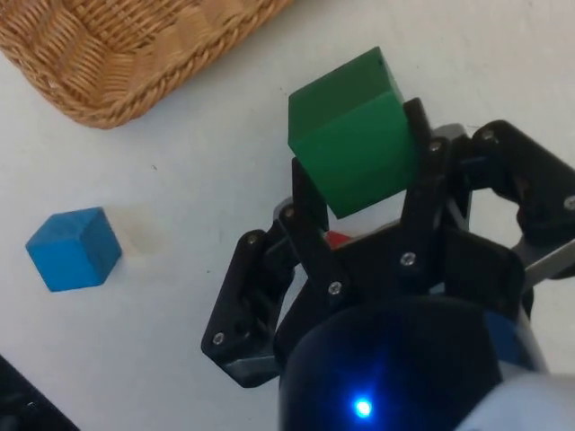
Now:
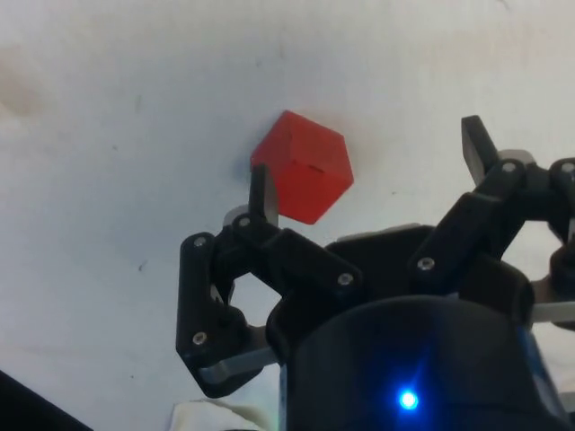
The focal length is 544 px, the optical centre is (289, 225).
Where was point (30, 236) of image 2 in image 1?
[154, 350]
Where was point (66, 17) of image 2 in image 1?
[170, 184]
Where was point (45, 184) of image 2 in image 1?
[163, 305]
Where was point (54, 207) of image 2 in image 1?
[170, 324]
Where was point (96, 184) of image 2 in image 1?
[198, 303]
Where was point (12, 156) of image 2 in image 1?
[140, 285]
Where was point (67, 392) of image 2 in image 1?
out of view
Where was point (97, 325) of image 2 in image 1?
out of view
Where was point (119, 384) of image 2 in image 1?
out of view
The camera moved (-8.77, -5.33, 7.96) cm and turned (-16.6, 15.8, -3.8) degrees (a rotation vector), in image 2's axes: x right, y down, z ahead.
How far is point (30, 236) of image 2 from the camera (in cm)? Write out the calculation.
Match in image 1: (154, 350)
Lens distortion: small
With the camera's turn undone = (154, 350) rotated by (16.6, -15.8, 3.8) degrees = (-21, 179)
Shift in y = 179 - 236 = -57 px
Pixels from centre = 179 - 225 = -46 px
Depth = (focal length * move down - pixels from centre * move ahead) / shift = (544 * (-5.33) - (-46) * 7.96) / (-57) = (-2899.52 - (-366.16)) / (-57) = -2533.36 / (-57) = 44.4 cm
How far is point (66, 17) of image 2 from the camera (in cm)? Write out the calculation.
Match in image 1: (170, 184)
Lens distortion: small
With the camera's turn undone = (170, 184) rotated by (16.6, -15.8, 3.8) degrees = (-10, -14)
Shift in x = -10 - 66 = -76 px
Pixels from centre = -10 - 289 = -299 px
Depth = (focal length * move right - pixels from centre * move ahead) / shift = (544 * (-8.77) - (-299) * 7.96) / (-76) = (-4770.88 - (-2380.04)) / (-76) = -2390.84 / (-76) = 31.5 cm
